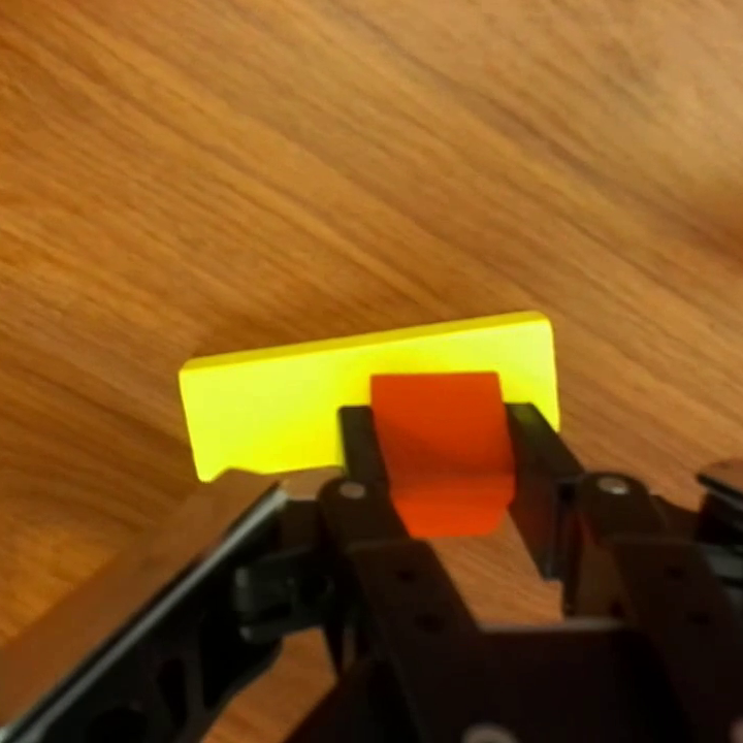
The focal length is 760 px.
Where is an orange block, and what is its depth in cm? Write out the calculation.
Location: (444, 453)
Endpoints: (433, 374), (459, 534)
Size in pixels = sqrt((459 - 433)**2 + (534 - 374)**2) = 162 px
Real size ~ 3.6 cm
Distance = focal length * real size / size in pixels = 760 * 3.6 / 162 = 16.9 cm
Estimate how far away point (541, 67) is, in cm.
18.1
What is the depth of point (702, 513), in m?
0.123
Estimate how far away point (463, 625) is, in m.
0.088
